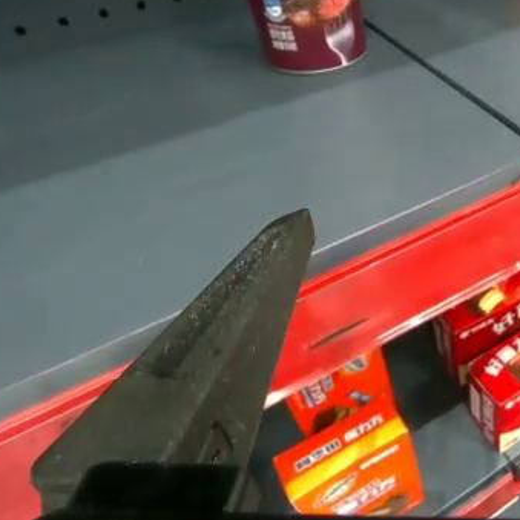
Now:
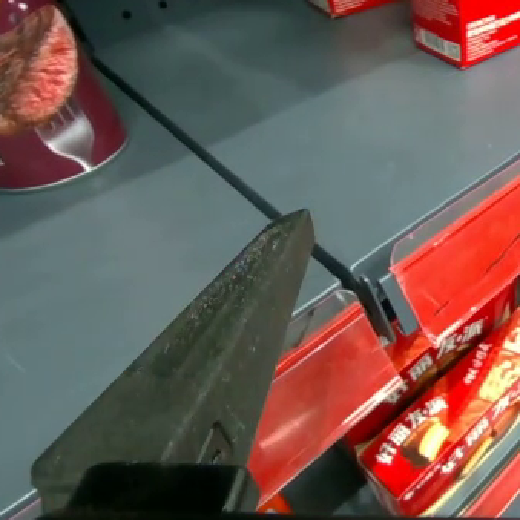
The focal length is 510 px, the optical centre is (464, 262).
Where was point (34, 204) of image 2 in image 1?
[305, 85]
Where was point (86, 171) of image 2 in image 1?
[342, 64]
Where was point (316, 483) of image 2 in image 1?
[418, 394]
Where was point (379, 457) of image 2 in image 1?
[487, 369]
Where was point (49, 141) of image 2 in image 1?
[329, 37]
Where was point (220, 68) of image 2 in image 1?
[434, 2]
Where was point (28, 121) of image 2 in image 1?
[322, 19]
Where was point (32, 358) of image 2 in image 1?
[330, 172]
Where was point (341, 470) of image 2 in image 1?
[440, 387]
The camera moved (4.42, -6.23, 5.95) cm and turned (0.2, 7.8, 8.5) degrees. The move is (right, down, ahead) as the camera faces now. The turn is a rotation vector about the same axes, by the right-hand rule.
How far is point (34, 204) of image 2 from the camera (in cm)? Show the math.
In image 1: (305, 85)
Lens distortion: small
Corrected for the turn = (305, 85) rotated by (-0.2, -7.8, -8.5) degrees = (199, 109)
Shift in x = 199 - 34 = 165 px
Pixels from centre = 199 - 464 = -265 px
Depth = (focal length * move right - pixels from centre * move ahead) / shift = (510 * 4.42 - (-265) * 5.95) / 165 = (2254.2 - (-1576.75)) / 165 = 3830.95 / 165 = 23.2 cm
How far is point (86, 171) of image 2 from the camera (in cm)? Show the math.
In image 1: (342, 64)
Lens distortion: small
Corrected for the turn = (342, 64) rotated by (-0.2, -7.8, -8.5) degrees = (236, 83)
Shift in x = 236 - 86 = 150 px
Pixels from centre = 236 - 464 = -228 px
Depth = (focal length * move right - pixels from centre * move ahead) / shift = (510 * 4.42 - (-228) * 5.95) / 150 = (2254.2 - (-1356.6)) / 150 = 3610.8 / 150 = 24.1 cm
